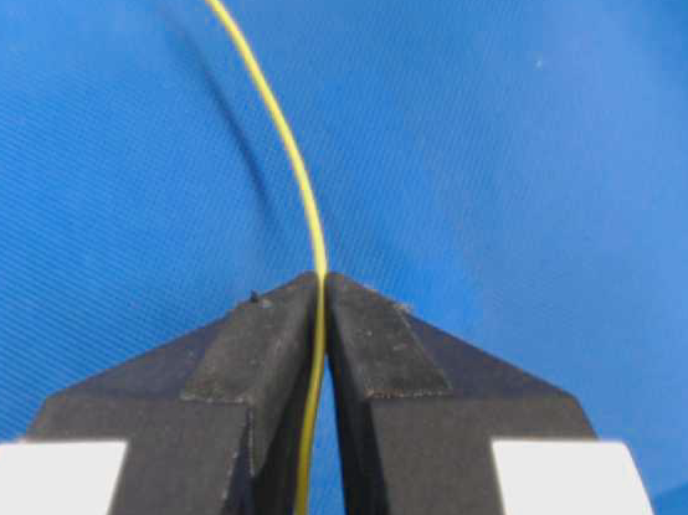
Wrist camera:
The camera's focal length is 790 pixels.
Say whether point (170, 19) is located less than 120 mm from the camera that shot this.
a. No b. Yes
a
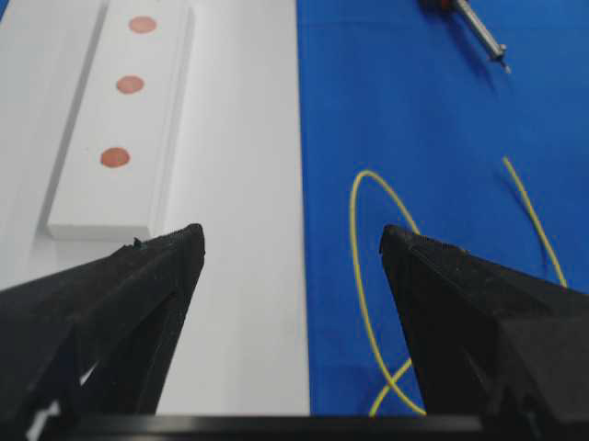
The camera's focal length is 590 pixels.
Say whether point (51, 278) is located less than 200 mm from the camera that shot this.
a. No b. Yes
b
